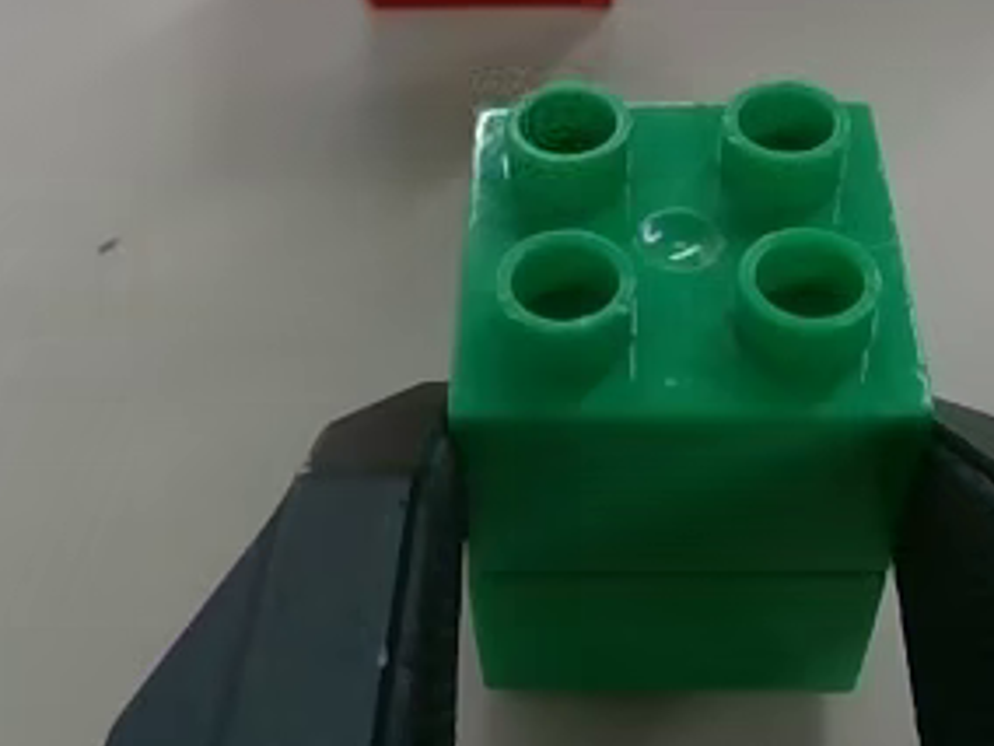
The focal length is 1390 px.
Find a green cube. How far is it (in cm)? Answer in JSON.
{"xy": [687, 390], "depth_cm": 9.3}
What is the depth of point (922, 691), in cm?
9.6
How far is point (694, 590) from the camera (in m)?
0.109
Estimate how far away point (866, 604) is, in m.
0.111
